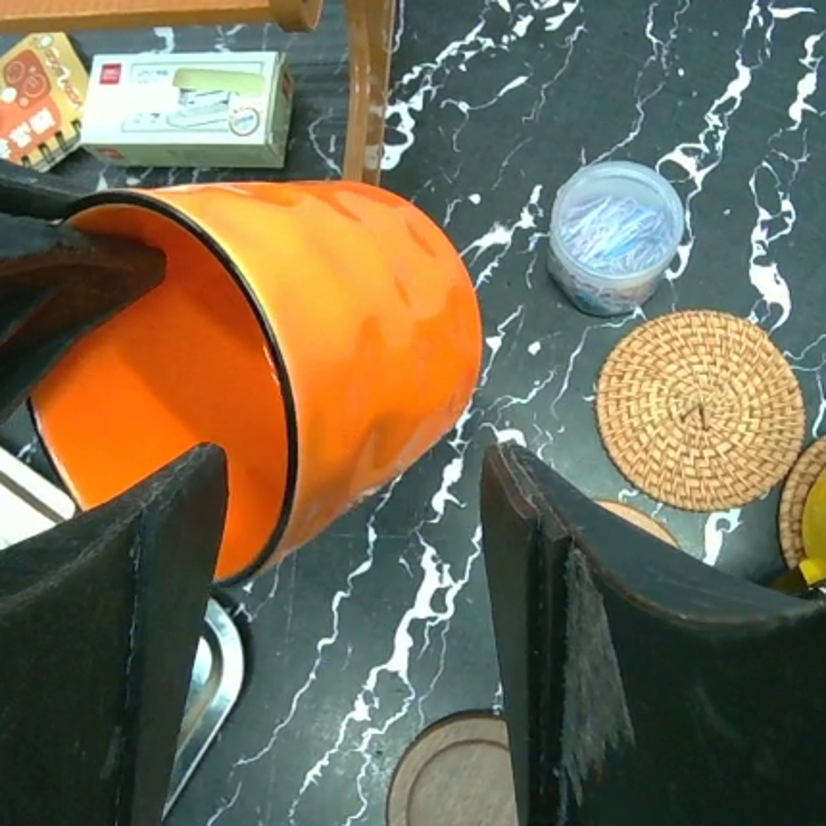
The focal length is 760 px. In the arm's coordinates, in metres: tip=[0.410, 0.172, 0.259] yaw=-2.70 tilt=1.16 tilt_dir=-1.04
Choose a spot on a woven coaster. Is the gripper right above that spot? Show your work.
Woven coaster: at (702, 412)
Where the gripper would land: (352, 457)
Error right in the picture ≈ 0.120 m
Error up in the picture ≈ 0.056 m
Picture right, in the arm's axes = (cos(yaw), sin(yaw)) = (cos(-2.70), sin(-2.70)) = (-0.904, -0.427)
Picture up, in the arm's axes = (-sin(yaw), cos(yaw)) = (0.427, -0.904)
Move = error right × picture right + error up × picture up = 0.120 × (-0.904, -0.427) + 0.056 × (0.427, -0.904) = (-0.085, -0.102) m
Target = tip + move = (0.410, 0.172) + (-0.085, -0.102) = (0.325, 0.070) m
Distance to move = √((-0.085)² + (-0.102)²) = 0.133 m
Lined up (within 0.02 m)? 0.133 ≥ 0.02, so no
